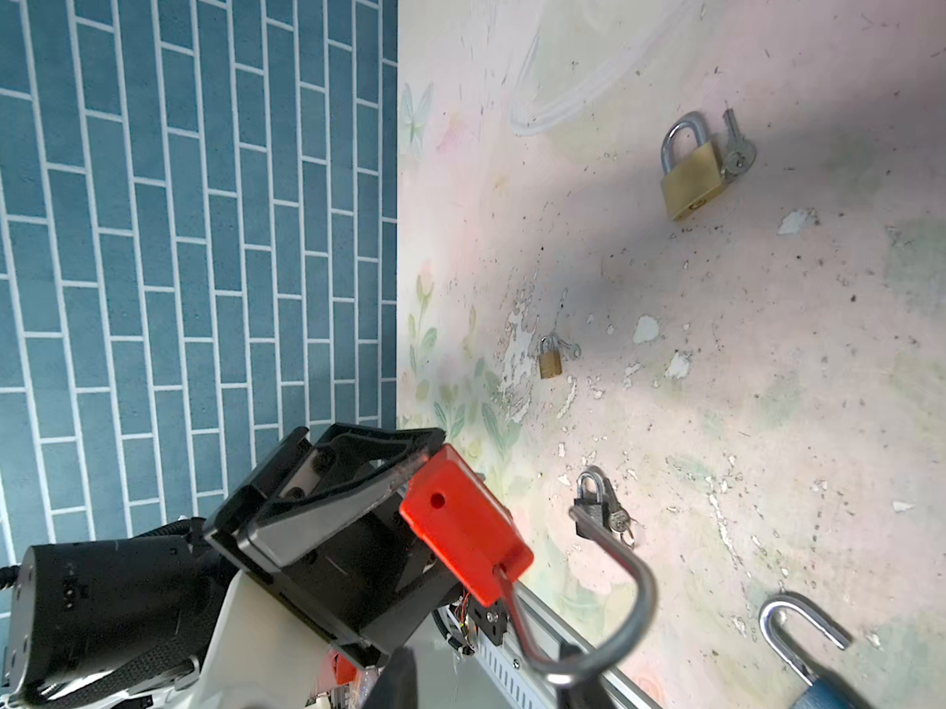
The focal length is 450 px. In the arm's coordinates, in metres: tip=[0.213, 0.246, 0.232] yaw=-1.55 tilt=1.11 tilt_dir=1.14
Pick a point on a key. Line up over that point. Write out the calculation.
Key: at (741, 153)
Spot straight below the gripper: (902, 513)
Error right in the picture ≈ -0.074 m
Error up in the picture ≈ 0.175 m
Picture right, in the arm's axes = (cos(yaw), sin(yaw)) = (cos(-1.55), sin(-1.55)) = (0.021, -1.000)
Picture up, in the arm's axes = (-sin(yaw), cos(yaw)) = (1.000, 0.021)
Move = error right × picture right + error up × picture up = -0.074 × (0.021, -1.000) + 0.175 × (1.000, 0.021) = (0.173, 0.078) m
Target = tip + move = (0.213, 0.246) + (0.173, 0.078) = (0.386, 0.324) m
Distance to move = √(0.173² + 0.078²) = 0.190 m
Lined up before moving (within 0.02 m)? 0.190 ≥ 0.02, so no
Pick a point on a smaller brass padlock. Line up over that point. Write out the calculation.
Smaller brass padlock: at (550, 353)
Spot straight below the gripper: (902, 513)
Error right in the picture ≈ -0.230 m
Error up in the picture ≈ 0.077 m
Picture right, in the arm's axes = (cos(yaw), sin(yaw)) = (cos(-1.55), sin(-1.55)) = (0.021, -1.000)
Picture up, in the arm's axes = (-sin(yaw), cos(yaw)) = (1.000, 0.021)
Move = error right × picture right + error up × picture up = -0.230 × (0.021, -1.000) + 0.077 × (1.000, 0.021) = (0.072, 0.232) m
Target = tip + move = (0.213, 0.246) + (0.072, 0.232) = (0.285, 0.478) m
Distance to move = √(0.072² + 0.232²) = 0.243 m
Lined up before moving (within 0.02 m)? 0.243 ≥ 0.02, so no
